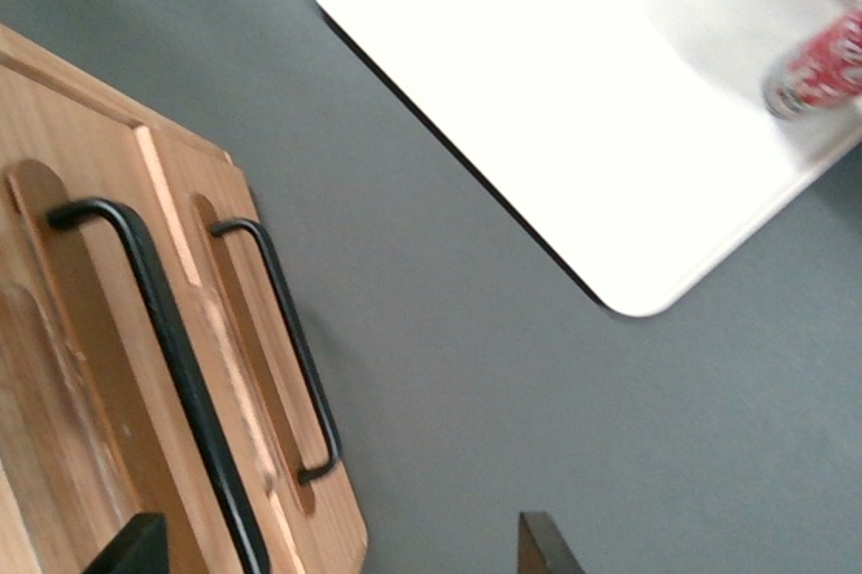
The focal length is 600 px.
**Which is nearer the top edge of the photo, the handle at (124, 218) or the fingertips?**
the handle at (124, 218)

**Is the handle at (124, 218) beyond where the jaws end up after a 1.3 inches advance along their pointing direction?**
yes

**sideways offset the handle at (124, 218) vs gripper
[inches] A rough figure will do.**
left by 3 inches

